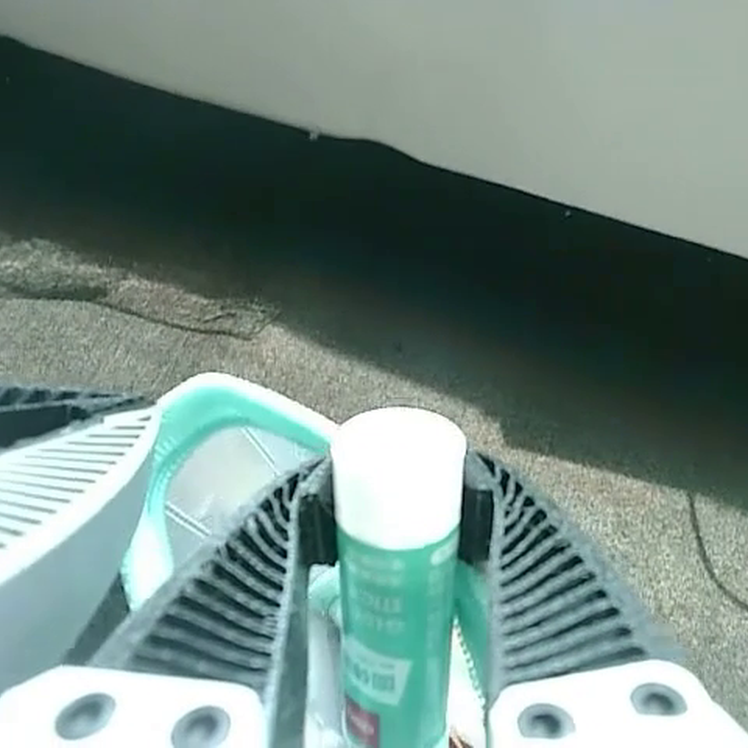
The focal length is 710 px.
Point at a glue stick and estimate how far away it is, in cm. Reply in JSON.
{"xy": [398, 458], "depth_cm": 11.1}
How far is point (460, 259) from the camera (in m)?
0.41
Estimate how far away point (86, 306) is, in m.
0.42
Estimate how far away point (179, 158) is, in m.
0.48
